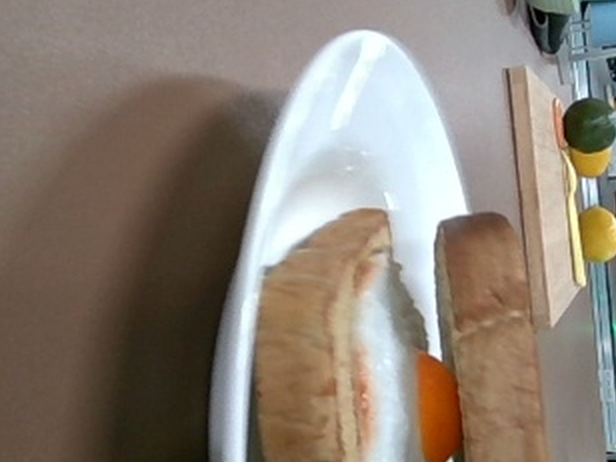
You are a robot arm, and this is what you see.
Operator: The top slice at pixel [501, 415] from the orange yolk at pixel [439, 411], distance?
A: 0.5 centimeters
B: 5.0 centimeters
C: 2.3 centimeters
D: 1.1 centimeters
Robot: C: 2.3 centimeters
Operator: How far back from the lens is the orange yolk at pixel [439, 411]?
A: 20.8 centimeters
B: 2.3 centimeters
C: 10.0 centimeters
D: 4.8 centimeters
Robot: A: 20.8 centimeters
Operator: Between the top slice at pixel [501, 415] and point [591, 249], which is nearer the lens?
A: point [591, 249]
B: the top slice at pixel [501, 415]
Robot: B: the top slice at pixel [501, 415]
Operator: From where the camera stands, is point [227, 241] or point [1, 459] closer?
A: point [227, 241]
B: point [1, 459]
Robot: B: point [1, 459]
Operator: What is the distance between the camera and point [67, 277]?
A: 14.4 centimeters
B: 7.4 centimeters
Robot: A: 14.4 centimeters
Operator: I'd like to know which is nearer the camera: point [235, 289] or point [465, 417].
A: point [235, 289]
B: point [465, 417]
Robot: A: point [235, 289]
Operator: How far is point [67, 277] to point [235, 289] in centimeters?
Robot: 3.2 centimeters
